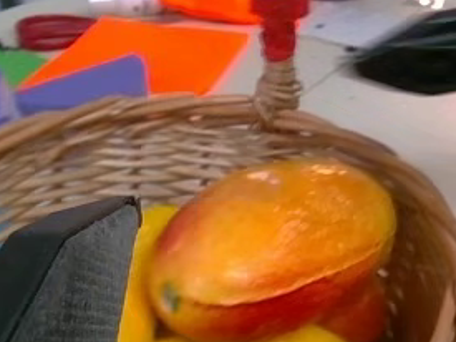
Measure the width of the mango at (276, 244) from the image.
3.2 inches
How far into the scene is the mango at (276, 244), counting from the camera?
8.2 inches
